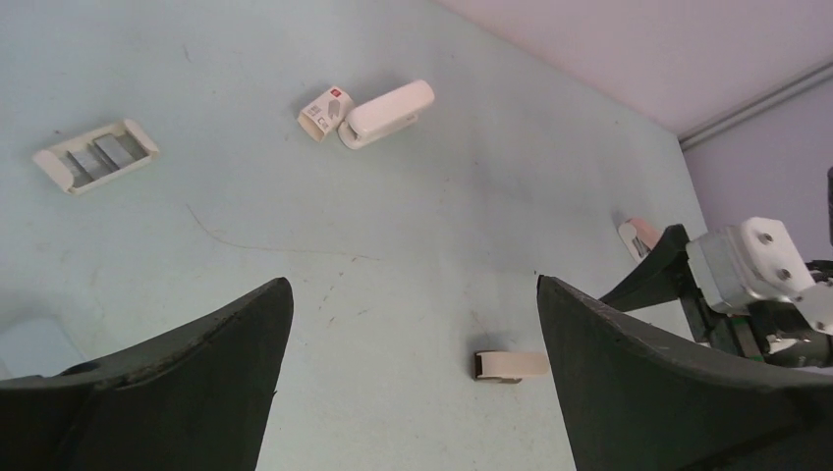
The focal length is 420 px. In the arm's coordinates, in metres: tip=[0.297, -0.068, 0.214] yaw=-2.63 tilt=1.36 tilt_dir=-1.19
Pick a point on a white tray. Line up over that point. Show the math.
White tray: pixel (60, 167)
Where the gripper would land: (270, 365)
Gap right in the picture ≈ -0.153 m
Gap up in the picture ≈ 0.108 m
Picture right, in the arm's axes = (cos(yaw), sin(yaw)) = (cos(-2.63), sin(-2.63)) = (-0.872, -0.490)
Picture up, in the arm's axes = (-sin(yaw), cos(yaw)) = (0.490, -0.872)
Move = gap right × picture right + gap up × picture up = -0.153 × (-0.872, -0.490) + 0.108 × (0.490, -0.872) = (0.186, -0.019) m
Goal = tip + move = (0.297, -0.068) + (0.186, -0.019) = (0.483, -0.087) m
Distance to move = √(0.186² + (-0.019)²) = 0.187 m
Lined up before the move (within 0.02 m)? 0.187 ≥ 0.02, so no
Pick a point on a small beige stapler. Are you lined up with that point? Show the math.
Small beige stapler: pixel (512, 366)
Where the gripper would land: (270, 365)
Gap right in the picture ≈ 0.227 m
Gap up in the picture ≈ 0.014 m
Picture right, in the arm's axes = (cos(yaw), sin(yaw)) = (cos(-2.63), sin(-2.63)) = (-0.872, -0.490)
Picture up, in the arm's axes = (-sin(yaw), cos(yaw)) = (0.490, -0.872)
Move = gap right × picture right + gap up × picture up = 0.227 × (-0.872, -0.490) + 0.014 × (0.490, -0.872) = (-0.191, -0.123) m
Goal = tip + move = (0.297, -0.068) + (-0.191, -0.123) = (0.106, -0.191) m
Distance to move = √((-0.191)² + (-0.123)²) = 0.227 m
Lined up (within 0.02 m)? 0.227 ≥ 0.02, so no
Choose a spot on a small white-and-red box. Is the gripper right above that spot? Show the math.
Small white-and-red box: pixel (325, 110)
Where the gripper would land: (270, 365)
Gap right in the picture ≈ 0.012 m
Gap up in the picture ≈ 0.227 m
Picture right, in the arm's axes = (cos(yaw), sin(yaw)) = (cos(-2.63), sin(-2.63)) = (-0.872, -0.490)
Picture up, in the arm's axes = (-sin(yaw), cos(yaw)) = (0.490, -0.872)
Move = gap right × picture right + gap up × picture up = 0.012 × (-0.872, -0.490) + 0.227 × (0.490, -0.872) = (0.101, -0.204) m
Goal = tip + move = (0.297, -0.068) + (0.101, -0.204) = (0.398, -0.272) m
Distance to move = √(0.101² + (-0.204)²) = 0.228 m
Lined up (within 0.02 m)? 0.228 ≥ 0.02, so no
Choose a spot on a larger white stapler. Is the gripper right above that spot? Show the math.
Larger white stapler: pixel (388, 112)
Where the gripper would land: (270, 365)
Gap right in the picture ≈ 0.066 m
Gap up in the picture ≈ 0.234 m
Picture right, in the arm's axes = (cos(yaw), sin(yaw)) = (cos(-2.63), sin(-2.63)) = (-0.872, -0.490)
Picture up, in the arm's axes = (-sin(yaw), cos(yaw)) = (0.490, -0.872)
Move = gap right × picture right + gap up × picture up = 0.066 × (-0.872, -0.490) + 0.234 × (0.490, -0.872) = (0.057, -0.236) m
Goal = tip + move = (0.297, -0.068) + (0.057, -0.236) = (0.354, -0.304) m
Distance to move = √(0.057² + (-0.236)²) = 0.243 m
Lined up (within 0.02 m)? 0.243 ≥ 0.02, so no
